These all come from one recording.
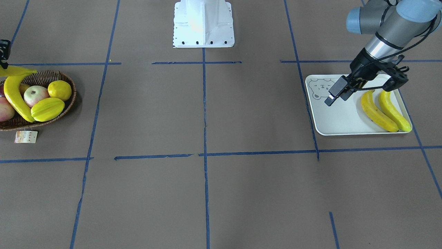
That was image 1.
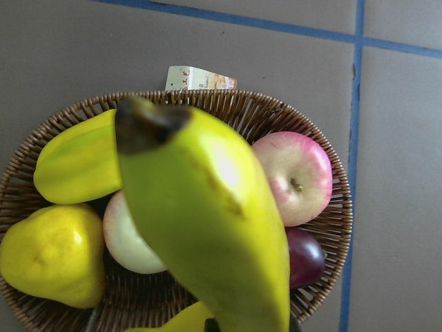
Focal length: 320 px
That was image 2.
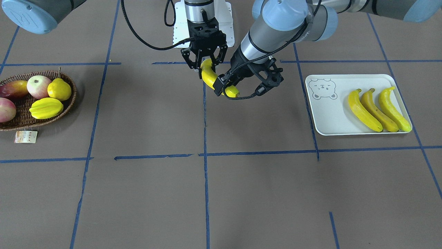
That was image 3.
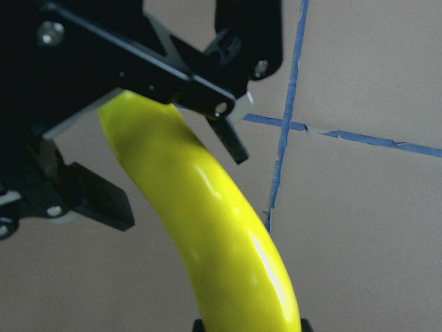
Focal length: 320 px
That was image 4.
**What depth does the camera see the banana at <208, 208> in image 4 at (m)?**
Around 0.121 meters.

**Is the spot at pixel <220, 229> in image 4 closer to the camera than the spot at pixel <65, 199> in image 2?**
Yes.

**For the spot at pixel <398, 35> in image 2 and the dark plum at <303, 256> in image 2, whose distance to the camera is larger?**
The spot at pixel <398, 35> in image 2.

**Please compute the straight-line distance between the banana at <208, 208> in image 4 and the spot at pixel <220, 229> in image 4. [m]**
Around 0.009 meters.

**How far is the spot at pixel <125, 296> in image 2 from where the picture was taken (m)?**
Around 0.286 meters.

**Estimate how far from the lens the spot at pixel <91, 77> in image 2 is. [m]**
Around 0.316 meters.

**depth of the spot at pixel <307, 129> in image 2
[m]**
Around 0.303 meters.

